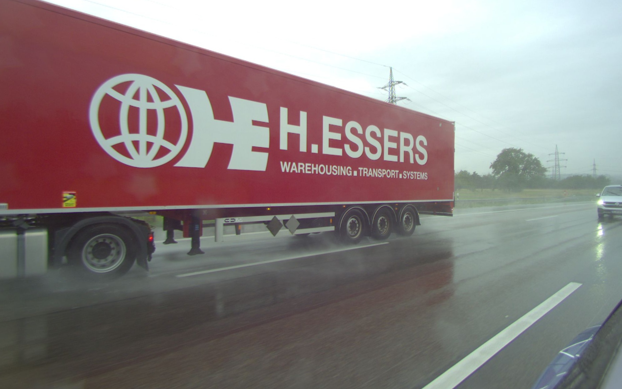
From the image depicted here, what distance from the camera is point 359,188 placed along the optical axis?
352 inches

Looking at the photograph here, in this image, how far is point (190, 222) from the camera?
8.04 m

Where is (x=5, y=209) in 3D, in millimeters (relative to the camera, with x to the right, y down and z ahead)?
(-4049, 185, 4301)

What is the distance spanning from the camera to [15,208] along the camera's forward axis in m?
4.39

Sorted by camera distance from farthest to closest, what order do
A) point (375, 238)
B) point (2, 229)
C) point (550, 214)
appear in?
point (550, 214)
point (375, 238)
point (2, 229)

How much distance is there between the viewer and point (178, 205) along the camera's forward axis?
19.0 ft

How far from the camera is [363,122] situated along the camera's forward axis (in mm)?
9013

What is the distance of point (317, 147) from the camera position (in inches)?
313

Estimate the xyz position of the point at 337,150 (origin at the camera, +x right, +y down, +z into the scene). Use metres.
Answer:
(0.69, -1.08, 8.41)

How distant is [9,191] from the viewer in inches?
174

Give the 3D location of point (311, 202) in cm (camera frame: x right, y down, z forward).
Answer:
(1, 19, 780)

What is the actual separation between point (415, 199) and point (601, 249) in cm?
468

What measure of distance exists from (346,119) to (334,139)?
66 cm

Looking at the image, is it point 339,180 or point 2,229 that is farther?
point 339,180

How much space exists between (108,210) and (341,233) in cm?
507

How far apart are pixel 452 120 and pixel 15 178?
1238cm

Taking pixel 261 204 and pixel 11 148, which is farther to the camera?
pixel 261 204

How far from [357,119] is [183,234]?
5.25 metres

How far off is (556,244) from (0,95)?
40.1ft

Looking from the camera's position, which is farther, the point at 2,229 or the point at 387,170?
the point at 387,170

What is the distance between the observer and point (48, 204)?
4.71 m

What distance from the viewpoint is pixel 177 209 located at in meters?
5.86

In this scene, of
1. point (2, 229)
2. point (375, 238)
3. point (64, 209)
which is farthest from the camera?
point (375, 238)
